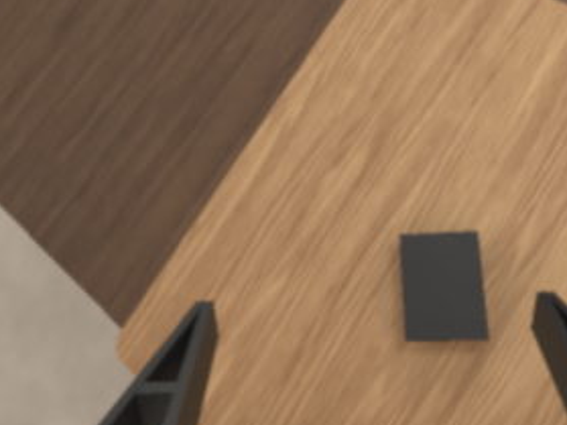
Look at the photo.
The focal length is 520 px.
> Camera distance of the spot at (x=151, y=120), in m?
0.521 m.
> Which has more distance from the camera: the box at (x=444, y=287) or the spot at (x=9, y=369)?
The spot at (x=9, y=369).
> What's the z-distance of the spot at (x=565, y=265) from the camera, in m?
0.381 m.
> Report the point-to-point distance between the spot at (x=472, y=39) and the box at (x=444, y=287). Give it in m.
0.210 m.
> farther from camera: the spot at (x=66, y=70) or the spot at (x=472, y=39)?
The spot at (x=66, y=70).
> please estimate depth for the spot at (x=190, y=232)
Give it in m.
0.491 m.
